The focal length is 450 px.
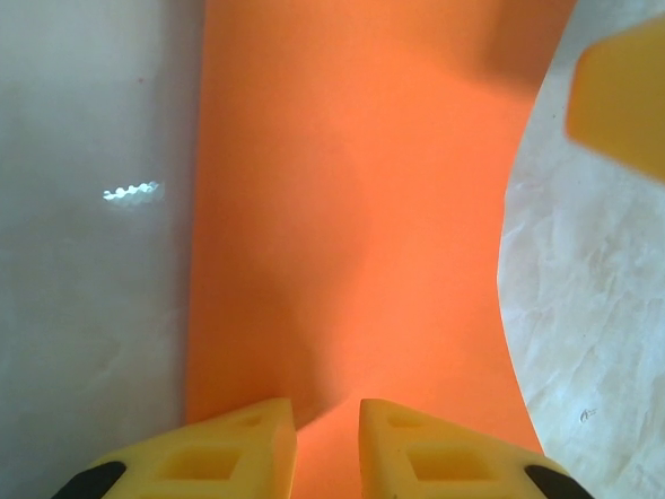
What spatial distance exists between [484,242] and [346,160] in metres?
0.05

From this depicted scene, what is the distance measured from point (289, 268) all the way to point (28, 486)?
5.6 cm

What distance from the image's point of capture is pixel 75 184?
0.06m

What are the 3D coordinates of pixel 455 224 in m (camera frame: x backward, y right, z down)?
(-0.118, 0.032, -0.007)

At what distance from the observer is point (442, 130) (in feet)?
0.36

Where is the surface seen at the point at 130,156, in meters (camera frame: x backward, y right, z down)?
(-0.068, -0.031, -0.014)

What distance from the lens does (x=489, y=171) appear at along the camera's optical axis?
12.2cm

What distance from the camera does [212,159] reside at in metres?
0.08

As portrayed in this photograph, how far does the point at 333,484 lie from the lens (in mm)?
106

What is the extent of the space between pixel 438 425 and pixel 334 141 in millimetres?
57

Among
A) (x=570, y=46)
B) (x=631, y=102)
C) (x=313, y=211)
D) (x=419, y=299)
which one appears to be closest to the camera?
(x=631, y=102)

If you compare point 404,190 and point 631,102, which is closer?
point 631,102

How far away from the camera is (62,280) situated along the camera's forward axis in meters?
0.07

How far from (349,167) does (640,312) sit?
0.599 feet

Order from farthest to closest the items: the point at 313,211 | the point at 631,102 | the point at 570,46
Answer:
the point at 570,46 → the point at 313,211 → the point at 631,102

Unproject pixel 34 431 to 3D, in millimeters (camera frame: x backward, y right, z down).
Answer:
(-65, -45, 28)

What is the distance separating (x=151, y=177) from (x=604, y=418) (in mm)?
216

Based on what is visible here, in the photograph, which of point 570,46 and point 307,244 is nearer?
point 307,244

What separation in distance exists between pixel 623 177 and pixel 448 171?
104mm

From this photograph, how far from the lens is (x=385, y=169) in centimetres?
10.1

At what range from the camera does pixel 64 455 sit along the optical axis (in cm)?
6.8

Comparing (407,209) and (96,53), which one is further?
(407,209)

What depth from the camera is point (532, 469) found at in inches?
2.48
